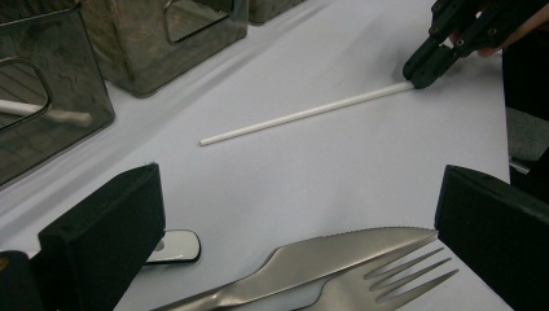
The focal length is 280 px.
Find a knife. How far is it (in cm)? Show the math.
Pixel: (313, 258)
Edges: (287, 245), (300, 284)
Apparent size = sqrt((300 - 287)^2 + (284 - 245)^2) = 41 px
Physical size: about 2.0 cm
Depth = focal length * physical size / apparent size = 280 * 2.0 / 41 = 13.7 cm
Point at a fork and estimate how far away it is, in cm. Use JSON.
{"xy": [358, 290], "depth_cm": 13.7}
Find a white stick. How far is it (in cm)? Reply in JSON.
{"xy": [400, 87], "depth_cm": 27.1}
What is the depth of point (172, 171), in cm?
17.5
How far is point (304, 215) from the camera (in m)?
0.164
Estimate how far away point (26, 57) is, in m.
0.135
